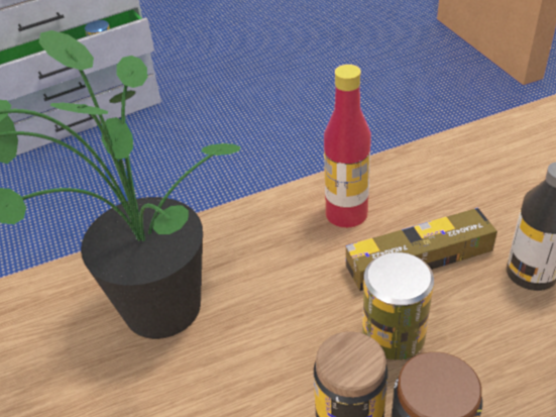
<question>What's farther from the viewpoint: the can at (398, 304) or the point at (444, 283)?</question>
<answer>point at (444, 283)</answer>
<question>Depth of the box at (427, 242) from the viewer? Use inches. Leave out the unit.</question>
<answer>33.7</answer>
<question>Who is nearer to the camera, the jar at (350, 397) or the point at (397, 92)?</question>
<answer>jar at (350, 397)</answer>
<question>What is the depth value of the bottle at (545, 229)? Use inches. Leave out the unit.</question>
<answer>30.3</answer>
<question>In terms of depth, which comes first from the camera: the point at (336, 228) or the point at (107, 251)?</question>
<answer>point at (107, 251)</answer>
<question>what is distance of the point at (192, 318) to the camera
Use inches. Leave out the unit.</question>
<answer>32.6</answer>
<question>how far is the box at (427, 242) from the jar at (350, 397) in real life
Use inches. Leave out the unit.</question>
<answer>12.1</answer>
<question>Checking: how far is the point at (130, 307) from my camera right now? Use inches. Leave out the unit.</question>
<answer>30.0</answer>
